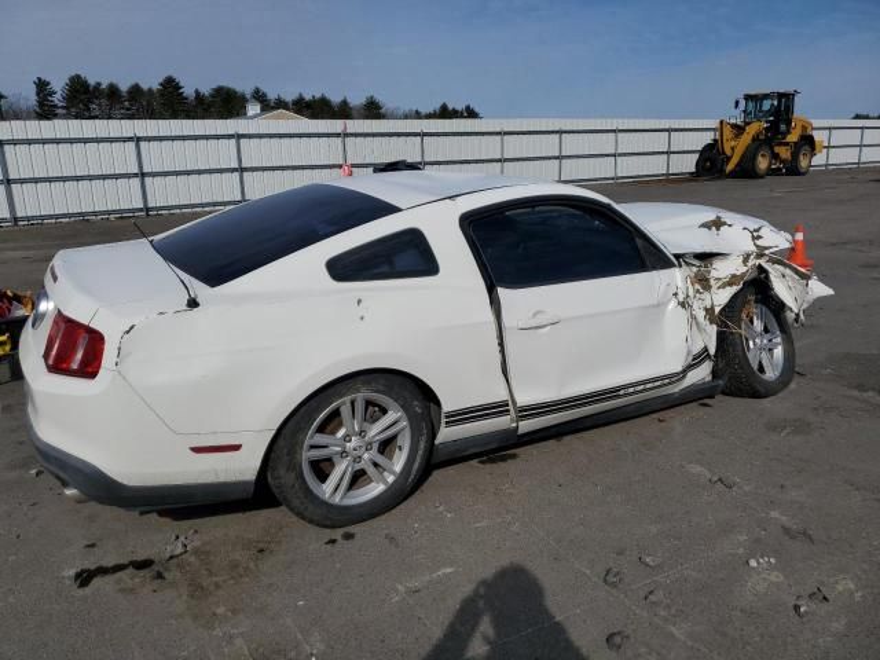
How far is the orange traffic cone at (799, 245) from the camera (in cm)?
610.9
